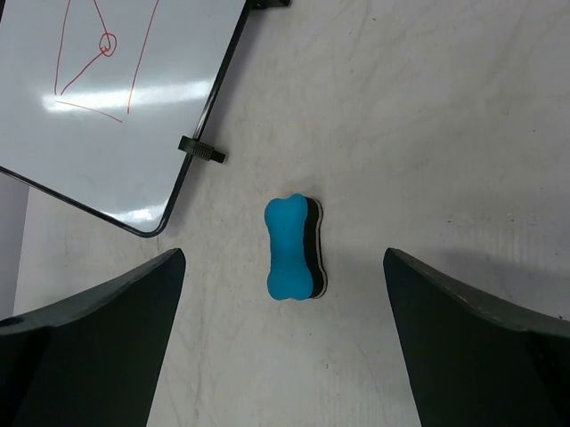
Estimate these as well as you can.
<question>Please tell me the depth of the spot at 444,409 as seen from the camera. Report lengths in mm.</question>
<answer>95 mm</answer>
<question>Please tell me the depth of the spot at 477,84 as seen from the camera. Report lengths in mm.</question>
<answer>194 mm</answer>
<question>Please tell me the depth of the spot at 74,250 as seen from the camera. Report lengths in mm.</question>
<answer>533 mm</answer>
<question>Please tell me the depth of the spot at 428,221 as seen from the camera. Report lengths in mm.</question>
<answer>202 mm</answer>
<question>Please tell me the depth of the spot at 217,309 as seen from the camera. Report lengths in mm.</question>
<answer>308 mm</answer>
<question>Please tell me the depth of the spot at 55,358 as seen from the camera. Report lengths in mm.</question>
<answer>68 mm</answer>
